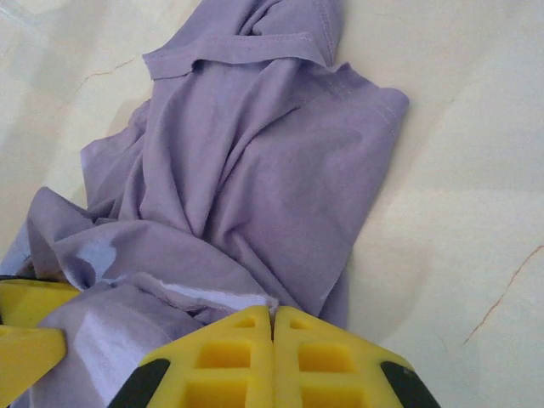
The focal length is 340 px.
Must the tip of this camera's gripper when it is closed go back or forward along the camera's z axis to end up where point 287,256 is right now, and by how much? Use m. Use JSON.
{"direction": "forward", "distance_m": 0.099}

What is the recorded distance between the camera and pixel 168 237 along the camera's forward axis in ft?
0.657

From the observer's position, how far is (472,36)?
20.5cm

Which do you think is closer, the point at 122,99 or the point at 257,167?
the point at 257,167

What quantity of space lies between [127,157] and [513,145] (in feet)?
0.878

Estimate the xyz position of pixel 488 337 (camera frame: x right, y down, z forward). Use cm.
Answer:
(11.1, 6.8, 16.9)

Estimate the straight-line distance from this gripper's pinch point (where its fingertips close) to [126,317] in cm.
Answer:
9.4

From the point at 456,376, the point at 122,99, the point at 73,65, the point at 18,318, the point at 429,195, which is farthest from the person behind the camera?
the point at 73,65

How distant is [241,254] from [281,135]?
0.251ft

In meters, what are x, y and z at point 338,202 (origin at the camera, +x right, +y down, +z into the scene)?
(0.041, -0.001, 0.202)

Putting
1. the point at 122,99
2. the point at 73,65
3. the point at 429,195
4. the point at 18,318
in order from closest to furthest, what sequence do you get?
the point at 429,195
the point at 18,318
the point at 122,99
the point at 73,65

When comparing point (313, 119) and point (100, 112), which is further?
point (100, 112)

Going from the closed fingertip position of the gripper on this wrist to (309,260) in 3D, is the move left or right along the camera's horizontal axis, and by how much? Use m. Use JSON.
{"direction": "right", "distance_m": 0.021}

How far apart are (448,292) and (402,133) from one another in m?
0.098

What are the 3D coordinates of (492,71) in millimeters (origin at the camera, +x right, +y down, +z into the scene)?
(131, -78, 196)

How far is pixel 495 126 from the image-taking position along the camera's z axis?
18.9cm

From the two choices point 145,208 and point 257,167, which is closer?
point 257,167

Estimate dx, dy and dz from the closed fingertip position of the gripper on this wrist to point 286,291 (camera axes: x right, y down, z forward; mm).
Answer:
(8, 16, 96)

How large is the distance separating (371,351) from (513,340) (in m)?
0.144

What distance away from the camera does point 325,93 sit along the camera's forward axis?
0.713ft

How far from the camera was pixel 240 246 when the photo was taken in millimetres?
204

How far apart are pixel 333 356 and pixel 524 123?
18.5 cm

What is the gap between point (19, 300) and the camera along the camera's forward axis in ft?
0.726

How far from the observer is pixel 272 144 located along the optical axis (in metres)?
0.201

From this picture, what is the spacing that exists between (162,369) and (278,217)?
5.40 inches

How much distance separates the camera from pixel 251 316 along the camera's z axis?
83 mm

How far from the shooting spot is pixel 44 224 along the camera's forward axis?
0.726ft
